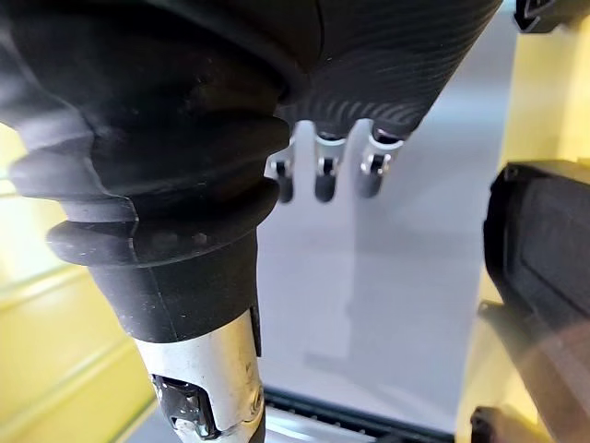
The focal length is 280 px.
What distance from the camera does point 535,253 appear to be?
124mm

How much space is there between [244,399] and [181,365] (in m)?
0.028

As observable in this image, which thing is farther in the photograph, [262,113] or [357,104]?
[357,104]

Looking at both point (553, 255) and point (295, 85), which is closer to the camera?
point (295, 85)

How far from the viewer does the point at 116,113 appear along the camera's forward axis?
1.89 inches

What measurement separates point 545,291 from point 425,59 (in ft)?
0.367

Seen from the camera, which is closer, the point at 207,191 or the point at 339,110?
the point at 207,191

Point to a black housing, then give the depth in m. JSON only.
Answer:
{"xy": [543, 249], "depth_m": 0.119}

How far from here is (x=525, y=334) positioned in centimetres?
12.9

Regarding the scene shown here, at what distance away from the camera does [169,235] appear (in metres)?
0.064

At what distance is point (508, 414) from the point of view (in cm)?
15.4

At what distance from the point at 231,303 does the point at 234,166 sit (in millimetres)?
44

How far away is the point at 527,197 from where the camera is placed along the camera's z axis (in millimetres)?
130

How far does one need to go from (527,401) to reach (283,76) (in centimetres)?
17.6

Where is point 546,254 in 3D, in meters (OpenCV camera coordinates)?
(0.110, 0.009, 0.118)

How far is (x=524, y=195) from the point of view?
13.4cm

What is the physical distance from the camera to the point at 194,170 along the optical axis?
0.056 m

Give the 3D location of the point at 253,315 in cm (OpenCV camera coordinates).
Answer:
(-1.2, 2.8, 9.6)
